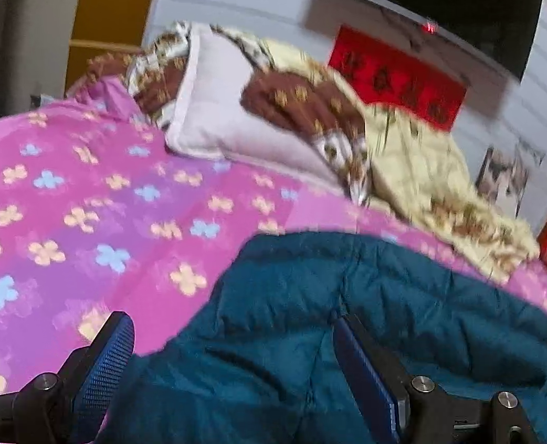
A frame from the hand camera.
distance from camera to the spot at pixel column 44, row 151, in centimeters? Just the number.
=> 40.9
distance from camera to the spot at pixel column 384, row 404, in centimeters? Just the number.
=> 7.3
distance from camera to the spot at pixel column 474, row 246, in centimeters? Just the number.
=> 68.5
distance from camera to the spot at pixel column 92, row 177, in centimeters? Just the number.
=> 41.6
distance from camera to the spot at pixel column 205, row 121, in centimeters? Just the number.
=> 60.5
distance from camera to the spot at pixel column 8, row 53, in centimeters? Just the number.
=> 94.8
